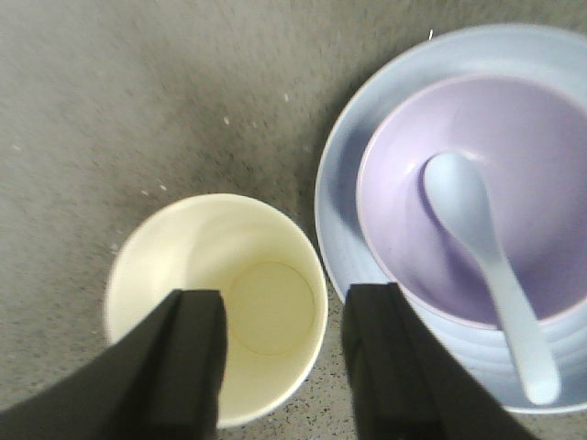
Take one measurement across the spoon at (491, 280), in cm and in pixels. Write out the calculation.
Real size ≈ 15.0 cm
Opposite edges: (441, 153), (541, 404)
Apparent size = √((541 − 441)² + (404 − 153)²) = 270 px
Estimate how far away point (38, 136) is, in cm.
36.9
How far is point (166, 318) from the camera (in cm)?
9.3
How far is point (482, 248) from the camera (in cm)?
25.2
